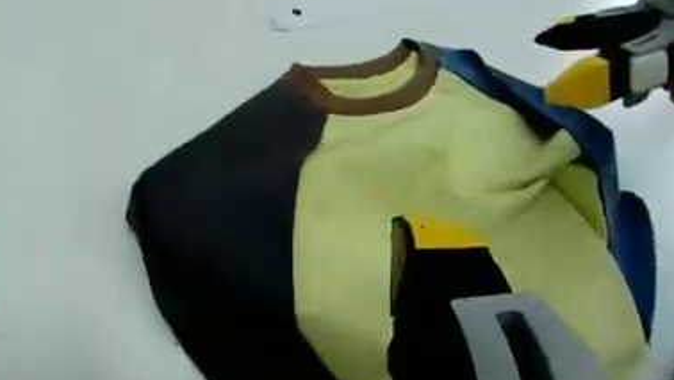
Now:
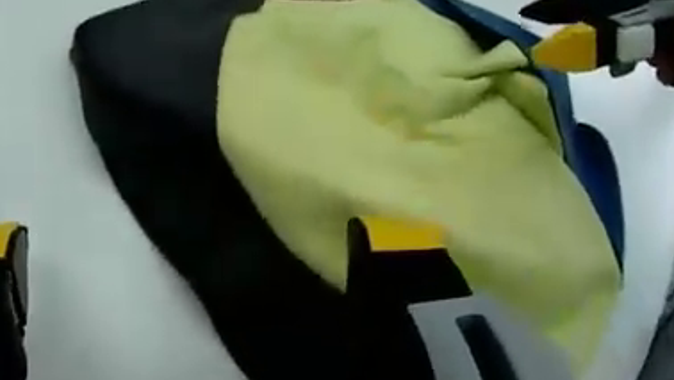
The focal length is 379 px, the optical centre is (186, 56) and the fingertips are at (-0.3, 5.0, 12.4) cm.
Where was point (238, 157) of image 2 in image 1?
[317, 332]
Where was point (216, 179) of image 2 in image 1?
[302, 366]
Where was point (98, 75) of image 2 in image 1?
[165, 251]
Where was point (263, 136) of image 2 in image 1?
[339, 300]
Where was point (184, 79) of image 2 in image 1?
[255, 238]
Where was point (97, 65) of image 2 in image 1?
[161, 235]
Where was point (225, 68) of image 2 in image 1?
[296, 222]
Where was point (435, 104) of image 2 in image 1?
[497, 219]
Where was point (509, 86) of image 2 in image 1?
[562, 178]
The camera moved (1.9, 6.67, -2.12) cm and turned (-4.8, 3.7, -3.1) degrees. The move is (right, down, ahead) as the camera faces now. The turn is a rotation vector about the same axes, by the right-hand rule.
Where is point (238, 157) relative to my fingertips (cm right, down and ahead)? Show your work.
Same point in image 1: (317, 332)
Lens distortion: too large to triangulate
Estimated depth: about 15.9 cm
Right of the camera: about 2.2 cm
Down from the camera: about 4.4 cm
Offset = (right, down, depth) - fingertips = (2.2, 4.4, 15.9) - (-0.3, 5.0, 12.4) = (2.5, -0.6, 3.5) cm
Would the fingertips close on that exact spot? no
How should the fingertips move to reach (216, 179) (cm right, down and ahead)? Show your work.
Same point in image 1: (302, 366)
Lens distortion: too large to triangulate
Estimated depth: about 15.3 cm
Right of the camera: about 1.3 cm
Down from the camera: about 5.2 cm
Offset = (right, down, depth) - fingertips = (1.3, 5.2, 15.3) - (-0.3, 5.0, 12.4) = (1.6, 0.2, 2.9) cm
Would the fingertips close on that exact spot? no
